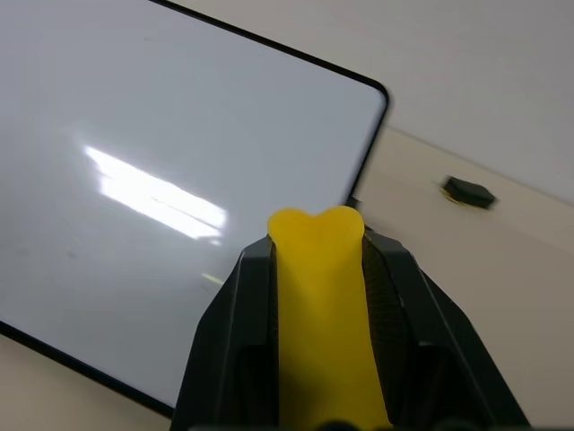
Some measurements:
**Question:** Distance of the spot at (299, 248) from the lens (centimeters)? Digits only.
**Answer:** 9.6

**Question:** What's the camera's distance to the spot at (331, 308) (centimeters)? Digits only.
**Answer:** 8.7

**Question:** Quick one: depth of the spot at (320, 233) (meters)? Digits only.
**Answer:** 0.098

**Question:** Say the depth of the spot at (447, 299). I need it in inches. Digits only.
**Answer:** 2.7

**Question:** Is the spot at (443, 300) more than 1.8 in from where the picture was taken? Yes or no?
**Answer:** yes

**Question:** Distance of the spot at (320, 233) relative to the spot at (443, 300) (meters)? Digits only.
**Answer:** 0.039

